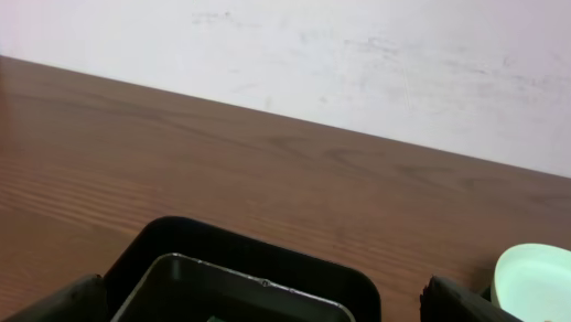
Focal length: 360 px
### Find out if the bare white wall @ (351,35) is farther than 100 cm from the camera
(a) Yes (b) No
(b) No

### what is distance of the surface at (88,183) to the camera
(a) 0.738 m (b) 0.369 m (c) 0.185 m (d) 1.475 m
(b) 0.369 m

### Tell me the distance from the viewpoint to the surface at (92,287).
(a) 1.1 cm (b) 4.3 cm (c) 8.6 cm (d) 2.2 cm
(c) 8.6 cm

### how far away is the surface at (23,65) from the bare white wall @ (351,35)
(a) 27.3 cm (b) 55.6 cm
(b) 55.6 cm

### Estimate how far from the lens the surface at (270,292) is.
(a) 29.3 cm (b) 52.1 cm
(a) 29.3 cm

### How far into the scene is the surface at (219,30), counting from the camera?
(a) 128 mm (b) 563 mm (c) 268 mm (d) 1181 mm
(b) 563 mm

